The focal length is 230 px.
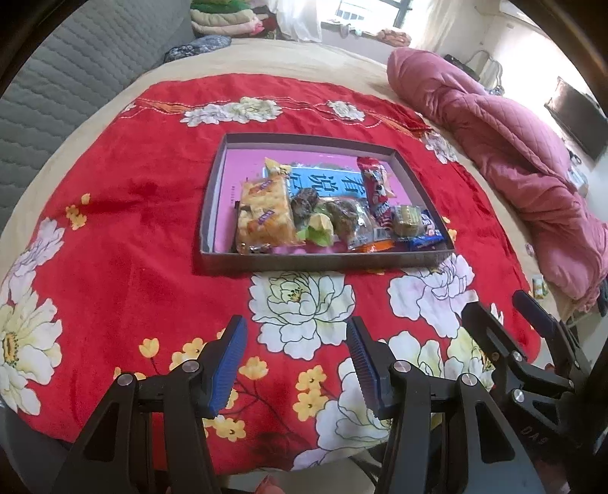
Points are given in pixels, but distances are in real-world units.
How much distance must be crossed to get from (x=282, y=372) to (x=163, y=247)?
0.176 meters

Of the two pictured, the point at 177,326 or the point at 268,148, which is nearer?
the point at 177,326

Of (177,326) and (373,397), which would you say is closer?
(373,397)

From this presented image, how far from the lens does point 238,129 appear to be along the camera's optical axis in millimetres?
367

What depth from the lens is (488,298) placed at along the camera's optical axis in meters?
0.253

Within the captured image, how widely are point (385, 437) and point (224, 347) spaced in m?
0.187

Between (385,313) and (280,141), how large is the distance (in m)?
0.294

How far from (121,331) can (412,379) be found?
223 mm

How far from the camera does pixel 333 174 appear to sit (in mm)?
335

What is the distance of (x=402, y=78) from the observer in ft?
1.957

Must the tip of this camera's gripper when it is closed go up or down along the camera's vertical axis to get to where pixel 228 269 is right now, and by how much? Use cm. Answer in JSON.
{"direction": "up", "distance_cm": 2.6}

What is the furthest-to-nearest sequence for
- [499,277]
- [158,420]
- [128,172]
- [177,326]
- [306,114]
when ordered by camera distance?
1. [306,114]
2. [499,277]
3. [128,172]
4. [177,326]
5. [158,420]

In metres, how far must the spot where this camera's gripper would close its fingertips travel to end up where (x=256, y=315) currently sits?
0.086

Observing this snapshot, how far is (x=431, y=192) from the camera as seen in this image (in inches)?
14.03

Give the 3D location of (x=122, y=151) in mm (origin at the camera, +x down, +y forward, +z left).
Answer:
(-189, 286, 307)

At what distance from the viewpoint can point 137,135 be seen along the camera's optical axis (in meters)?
0.315

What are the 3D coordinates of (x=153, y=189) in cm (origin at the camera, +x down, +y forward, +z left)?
(-9.3, 25.4, 19.2)

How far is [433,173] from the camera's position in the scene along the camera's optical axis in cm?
41.2

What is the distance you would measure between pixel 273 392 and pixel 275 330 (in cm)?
5.6

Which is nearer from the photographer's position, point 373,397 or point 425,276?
point 373,397

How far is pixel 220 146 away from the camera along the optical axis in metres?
0.289

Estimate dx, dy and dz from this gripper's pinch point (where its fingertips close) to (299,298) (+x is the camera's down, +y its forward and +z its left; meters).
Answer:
(0.002, 0.094, 0.000)

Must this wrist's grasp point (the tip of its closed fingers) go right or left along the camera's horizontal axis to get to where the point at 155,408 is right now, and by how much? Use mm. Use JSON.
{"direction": "left", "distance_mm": 53}

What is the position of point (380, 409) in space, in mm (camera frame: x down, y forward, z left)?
(51, 64, -27)

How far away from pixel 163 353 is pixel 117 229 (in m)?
0.169

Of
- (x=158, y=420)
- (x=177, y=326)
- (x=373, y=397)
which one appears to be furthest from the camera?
(x=177, y=326)

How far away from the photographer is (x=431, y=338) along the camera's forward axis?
0.217 m
